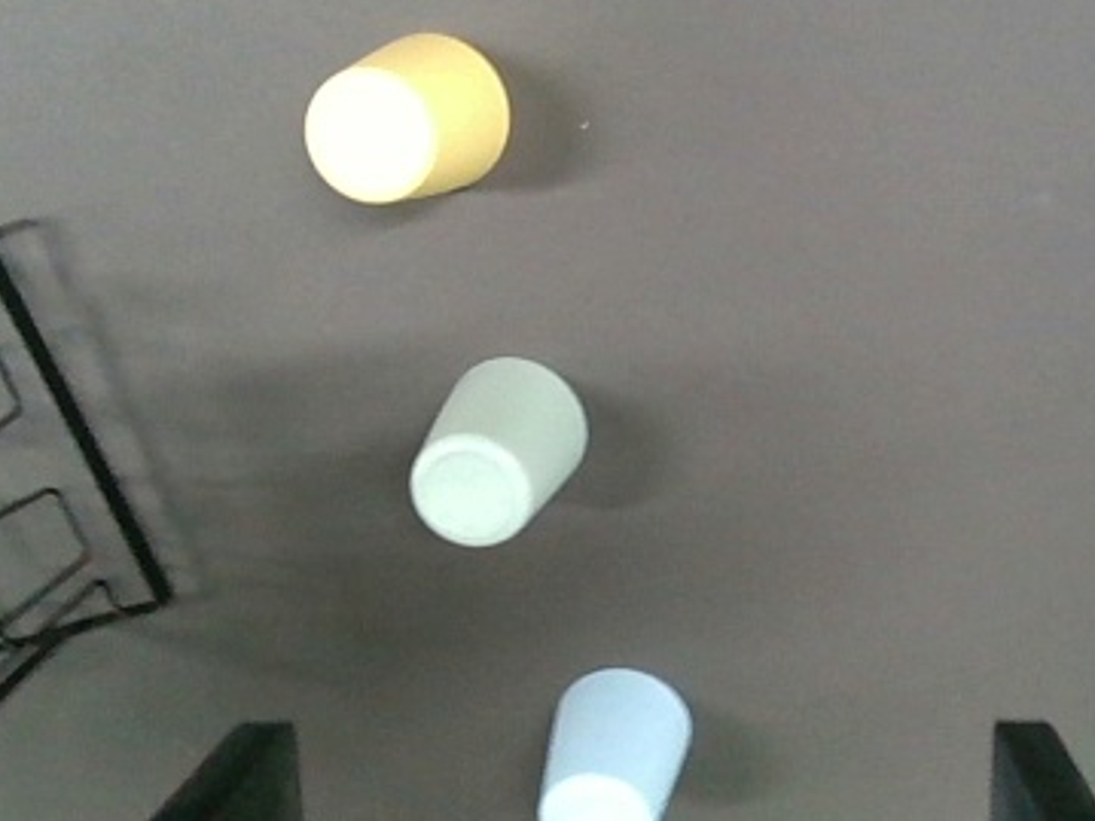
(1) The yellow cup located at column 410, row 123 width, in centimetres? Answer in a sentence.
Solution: For the yellow cup located at column 410, row 123, the width is 6.6 centimetres.
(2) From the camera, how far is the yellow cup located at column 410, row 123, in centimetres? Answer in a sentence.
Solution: The yellow cup located at column 410, row 123 has a depth from the camera of 49.1 centimetres.
